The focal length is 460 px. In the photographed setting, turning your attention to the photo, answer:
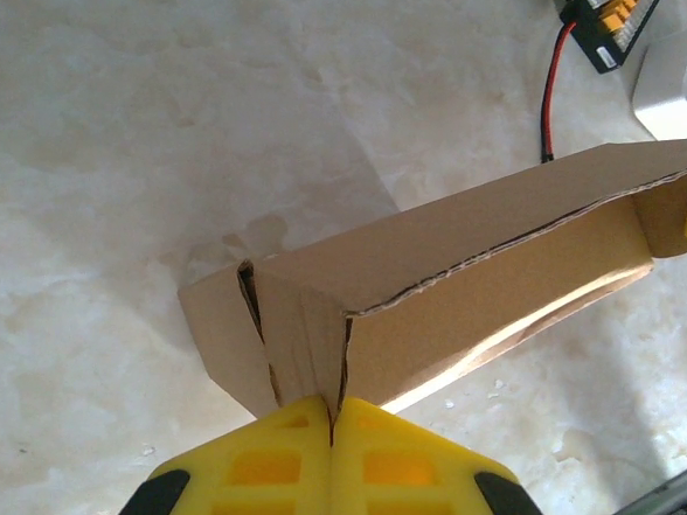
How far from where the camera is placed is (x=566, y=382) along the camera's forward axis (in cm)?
37.9

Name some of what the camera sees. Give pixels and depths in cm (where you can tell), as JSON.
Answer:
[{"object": "box", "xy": [464, 275]}, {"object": "white block", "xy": [674, 82], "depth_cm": 39.9}, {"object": "red cable", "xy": [548, 90]}]

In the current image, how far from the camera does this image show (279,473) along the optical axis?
0.238 feet

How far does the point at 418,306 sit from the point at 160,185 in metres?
0.173

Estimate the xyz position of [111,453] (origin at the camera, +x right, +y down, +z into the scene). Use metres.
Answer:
(-0.119, 0.101, 0.230)

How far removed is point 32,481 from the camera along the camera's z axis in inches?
8.44

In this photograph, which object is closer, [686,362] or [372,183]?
[372,183]

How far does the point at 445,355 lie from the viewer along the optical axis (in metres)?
0.132

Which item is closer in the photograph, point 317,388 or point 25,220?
point 317,388

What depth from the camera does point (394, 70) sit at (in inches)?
12.30

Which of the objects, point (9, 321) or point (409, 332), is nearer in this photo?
point (409, 332)

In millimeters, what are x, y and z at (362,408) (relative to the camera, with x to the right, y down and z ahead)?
(4, 28, 85)

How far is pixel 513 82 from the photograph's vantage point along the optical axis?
0.362m

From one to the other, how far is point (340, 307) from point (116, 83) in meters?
0.220

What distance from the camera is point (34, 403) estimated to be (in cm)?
21.6

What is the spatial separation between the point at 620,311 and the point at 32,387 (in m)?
0.443

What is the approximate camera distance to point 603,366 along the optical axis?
1.312 feet

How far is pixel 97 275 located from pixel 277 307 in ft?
0.535
